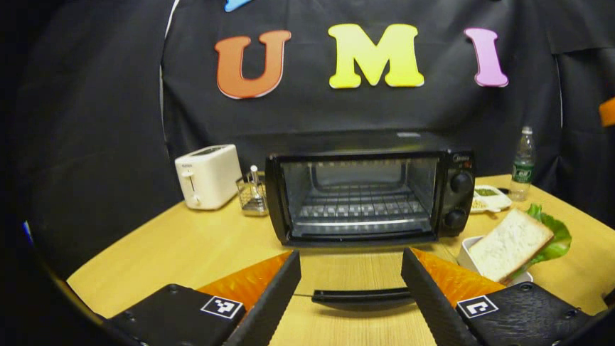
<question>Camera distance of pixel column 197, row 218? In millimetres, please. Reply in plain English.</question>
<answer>Along the camera's viewing axis, pixel column 197, row 218 is 527 mm out.</answer>
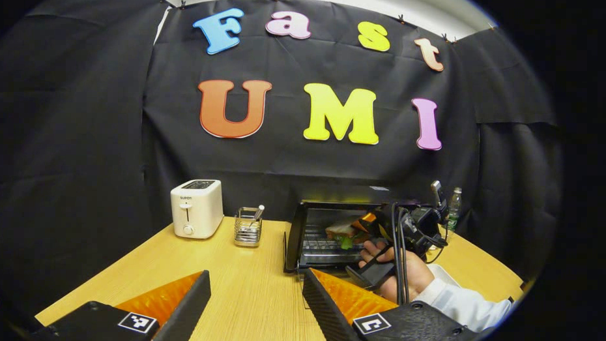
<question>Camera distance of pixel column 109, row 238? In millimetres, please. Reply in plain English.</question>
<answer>Along the camera's viewing axis, pixel column 109, row 238 is 482 mm out.</answer>
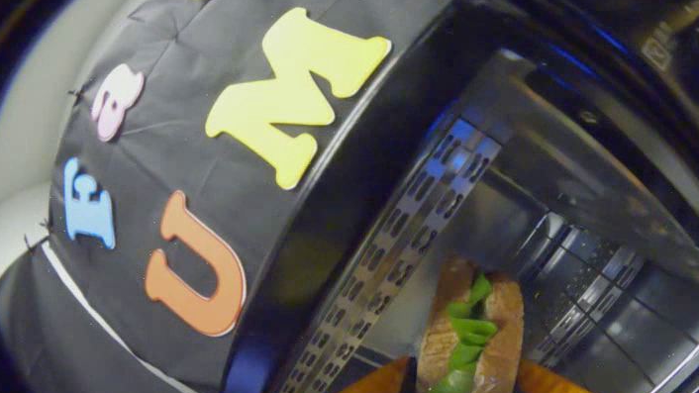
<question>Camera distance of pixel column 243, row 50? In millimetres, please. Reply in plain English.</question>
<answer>Along the camera's viewing axis, pixel column 243, row 50 is 600 mm out.</answer>
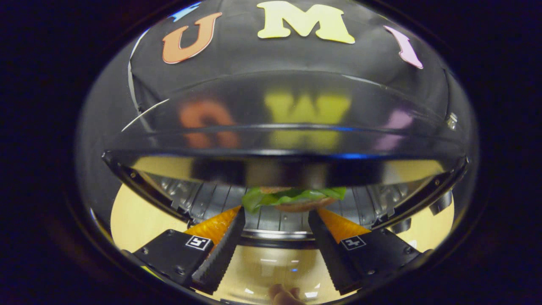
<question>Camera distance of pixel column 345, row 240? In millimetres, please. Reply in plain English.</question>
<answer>Along the camera's viewing axis, pixel column 345, row 240 is 67 mm out.</answer>
